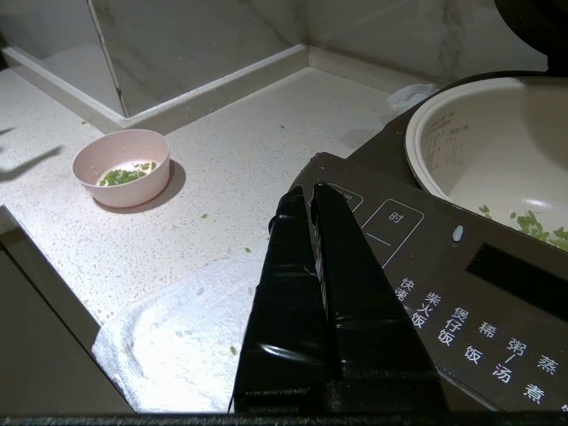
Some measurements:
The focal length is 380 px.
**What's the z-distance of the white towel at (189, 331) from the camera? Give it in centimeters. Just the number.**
33.8

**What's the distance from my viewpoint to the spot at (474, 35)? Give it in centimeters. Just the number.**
55.5

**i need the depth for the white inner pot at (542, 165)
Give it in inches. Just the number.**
13.8

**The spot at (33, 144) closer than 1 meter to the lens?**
Yes.

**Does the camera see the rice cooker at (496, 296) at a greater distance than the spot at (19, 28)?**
No.

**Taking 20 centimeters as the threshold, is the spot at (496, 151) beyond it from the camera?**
Yes.

